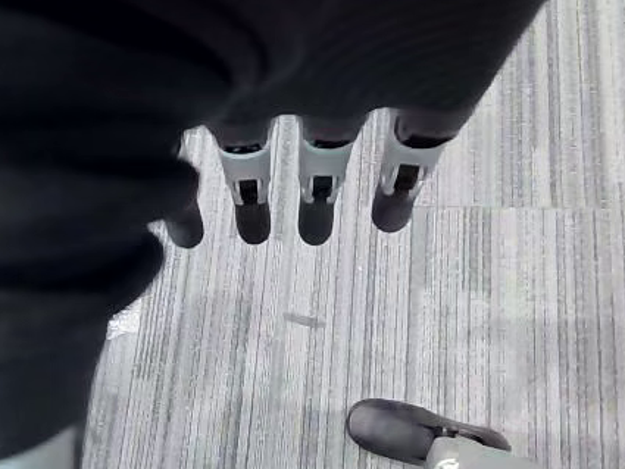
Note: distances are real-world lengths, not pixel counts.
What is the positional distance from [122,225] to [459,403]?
0.619 metres

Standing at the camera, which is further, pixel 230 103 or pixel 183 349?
pixel 183 349

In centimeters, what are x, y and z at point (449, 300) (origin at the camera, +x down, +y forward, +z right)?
(8.9, 64.5, 17.9)

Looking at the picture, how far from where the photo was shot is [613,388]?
607 millimetres

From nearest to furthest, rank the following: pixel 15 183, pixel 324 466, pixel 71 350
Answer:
pixel 15 183
pixel 71 350
pixel 324 466

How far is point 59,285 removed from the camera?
63mm

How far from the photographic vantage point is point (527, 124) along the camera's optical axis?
2.331 ft

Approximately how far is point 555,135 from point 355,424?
18.74 inches

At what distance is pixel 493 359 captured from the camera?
2.036ft

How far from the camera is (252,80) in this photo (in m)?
0.079

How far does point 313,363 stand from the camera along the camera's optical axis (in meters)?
0.629

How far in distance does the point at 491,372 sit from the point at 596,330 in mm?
136

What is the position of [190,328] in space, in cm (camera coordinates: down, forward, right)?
(13.8, 65.7, -17.9)

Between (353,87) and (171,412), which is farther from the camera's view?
(171,412)

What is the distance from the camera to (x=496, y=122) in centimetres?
71.5

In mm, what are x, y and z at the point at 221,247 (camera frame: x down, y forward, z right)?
(20, 689, -138)

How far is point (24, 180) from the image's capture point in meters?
0.052

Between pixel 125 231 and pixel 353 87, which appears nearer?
pixel 125 231

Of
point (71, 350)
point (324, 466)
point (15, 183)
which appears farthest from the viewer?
point (324, 466)

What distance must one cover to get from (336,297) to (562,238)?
0.986ft

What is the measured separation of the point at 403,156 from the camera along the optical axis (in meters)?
0.164

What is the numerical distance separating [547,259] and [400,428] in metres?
0.298

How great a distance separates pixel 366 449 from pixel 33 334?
1.884ft
